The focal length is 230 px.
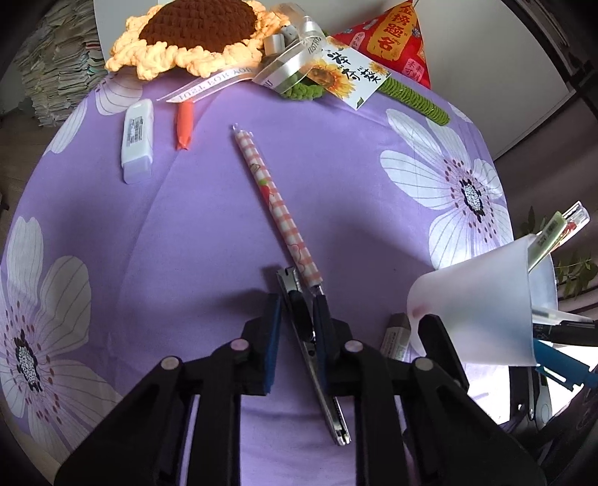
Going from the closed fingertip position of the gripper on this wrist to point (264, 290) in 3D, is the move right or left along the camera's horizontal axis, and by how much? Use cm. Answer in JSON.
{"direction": "left", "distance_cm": 2.0}

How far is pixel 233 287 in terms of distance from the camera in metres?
0.121

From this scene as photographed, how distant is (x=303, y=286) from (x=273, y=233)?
0.117ft

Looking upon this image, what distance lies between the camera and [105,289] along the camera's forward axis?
9.9 centimetres

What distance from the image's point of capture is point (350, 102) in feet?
0.540

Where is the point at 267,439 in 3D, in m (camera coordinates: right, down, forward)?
(-0.020, 0.113, 0.097)

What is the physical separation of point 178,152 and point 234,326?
0.123 metres

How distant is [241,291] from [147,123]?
0.454 ft

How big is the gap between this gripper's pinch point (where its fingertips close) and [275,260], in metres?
0.029

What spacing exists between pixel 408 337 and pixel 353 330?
0.036 m

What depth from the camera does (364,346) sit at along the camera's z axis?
0.077 metres

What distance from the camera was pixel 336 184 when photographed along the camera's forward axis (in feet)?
0.521

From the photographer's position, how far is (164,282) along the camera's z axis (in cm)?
11.2

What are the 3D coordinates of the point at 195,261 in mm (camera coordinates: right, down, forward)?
(-60, 10, 120)

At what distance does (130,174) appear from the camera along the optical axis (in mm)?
118

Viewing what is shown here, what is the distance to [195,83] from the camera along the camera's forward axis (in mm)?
140

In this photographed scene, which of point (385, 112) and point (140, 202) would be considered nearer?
point (140, 202)

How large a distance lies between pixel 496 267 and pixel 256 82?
0.706 ft

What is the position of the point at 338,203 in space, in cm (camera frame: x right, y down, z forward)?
(2.6, -2.8, 15.4)

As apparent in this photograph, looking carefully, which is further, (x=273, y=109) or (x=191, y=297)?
(x=273, y=109)

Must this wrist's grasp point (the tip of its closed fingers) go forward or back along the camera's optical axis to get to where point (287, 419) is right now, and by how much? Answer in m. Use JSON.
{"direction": "back", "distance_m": 0.027}

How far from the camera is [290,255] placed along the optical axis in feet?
0.443

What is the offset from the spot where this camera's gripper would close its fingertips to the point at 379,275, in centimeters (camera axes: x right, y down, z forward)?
(5.3, -1.4, 1.5)

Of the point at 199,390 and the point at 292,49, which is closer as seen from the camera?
the point at 199,390

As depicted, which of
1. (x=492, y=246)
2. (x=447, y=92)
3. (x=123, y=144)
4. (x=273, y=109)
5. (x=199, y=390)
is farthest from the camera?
(x=447, y=92)

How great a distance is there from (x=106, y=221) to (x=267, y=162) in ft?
0.393

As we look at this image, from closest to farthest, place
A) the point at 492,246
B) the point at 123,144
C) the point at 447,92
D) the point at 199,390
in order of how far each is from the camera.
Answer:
1. the point at 199,390
2. the point at 123,144
3. the point at 492,246
4. the point at 447,92
